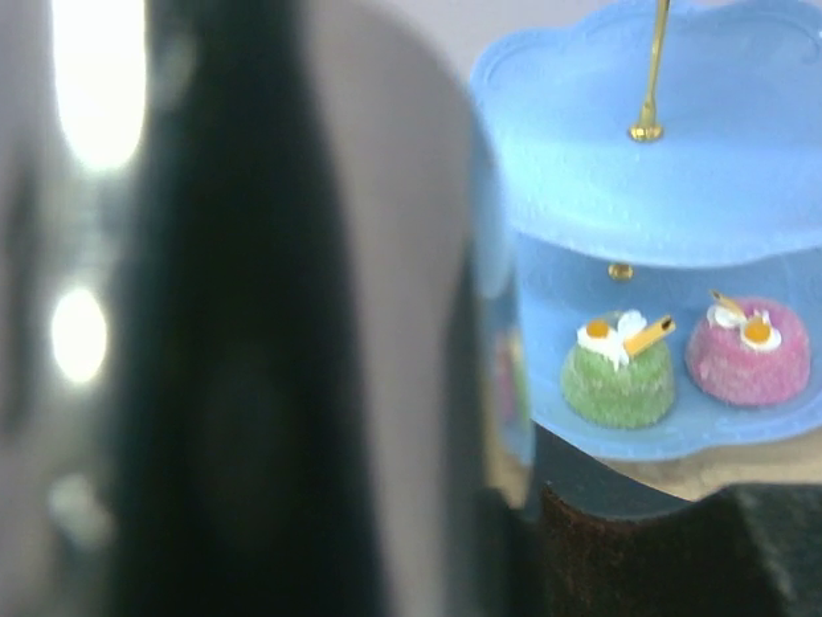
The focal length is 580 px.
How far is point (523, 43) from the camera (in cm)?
32.0
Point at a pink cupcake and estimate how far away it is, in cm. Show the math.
Location: (749, 343)
Edge pixels: (744, 405), (754, 298)
Apparent span = sqrt((754 - 744)^2 + (405 - 298)^2) = 107 px
True span: about 5.3 cm
Depth = focal length * true span / apparent span = 580 * 5.3 / 107 = 28.7 cm
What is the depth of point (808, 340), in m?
0.268
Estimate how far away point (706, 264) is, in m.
0.202
